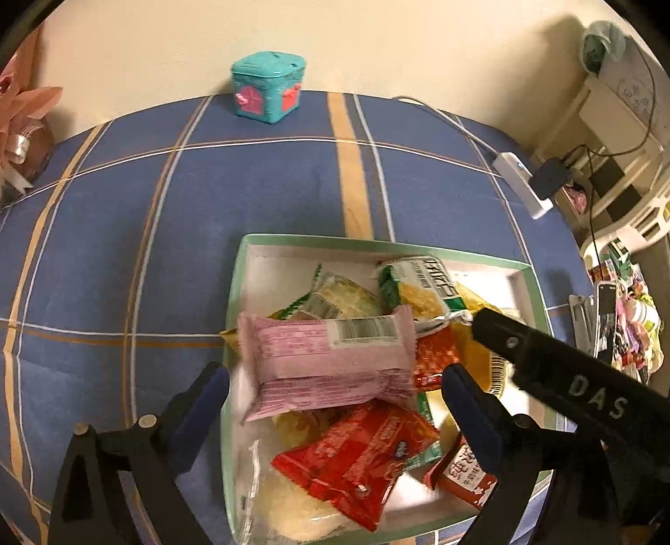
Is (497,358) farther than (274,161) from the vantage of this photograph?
No

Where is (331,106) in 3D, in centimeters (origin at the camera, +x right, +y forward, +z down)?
(-0.4, 34.6, -25.0)

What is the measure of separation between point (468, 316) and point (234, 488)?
20.1 centimetres

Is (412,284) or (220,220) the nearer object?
(412,284)

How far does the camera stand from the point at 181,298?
0.19 meters

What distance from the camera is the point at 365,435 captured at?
11.5 centimetres

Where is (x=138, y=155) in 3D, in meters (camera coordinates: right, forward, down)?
(-0.255, 0.254, -0.158)

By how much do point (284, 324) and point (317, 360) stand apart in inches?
1.02

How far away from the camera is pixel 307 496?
4.50 inches

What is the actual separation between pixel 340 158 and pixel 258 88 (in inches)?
5.44

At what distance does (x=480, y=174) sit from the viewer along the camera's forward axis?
0.33 meters

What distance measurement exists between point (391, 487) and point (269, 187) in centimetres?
26.5

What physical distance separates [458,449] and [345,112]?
419 millimetres

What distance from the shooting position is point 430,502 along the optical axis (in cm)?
14.7

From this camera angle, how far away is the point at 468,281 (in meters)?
0.25

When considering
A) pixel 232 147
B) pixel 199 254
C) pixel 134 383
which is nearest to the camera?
pixel 134 383

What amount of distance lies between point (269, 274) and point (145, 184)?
193 millimetres

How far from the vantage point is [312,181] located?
0.26 metres

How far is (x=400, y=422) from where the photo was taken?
5.09 inches

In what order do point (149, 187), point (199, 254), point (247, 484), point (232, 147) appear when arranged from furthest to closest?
point (232, 147) > point (149, 187) > point (199, 254) > point (247, 484)

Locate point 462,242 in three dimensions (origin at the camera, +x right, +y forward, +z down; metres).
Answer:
(0.138, 0.266, -0.034)

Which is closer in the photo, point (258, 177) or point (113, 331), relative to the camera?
point (113, 331)

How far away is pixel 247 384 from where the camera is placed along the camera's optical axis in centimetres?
17.1
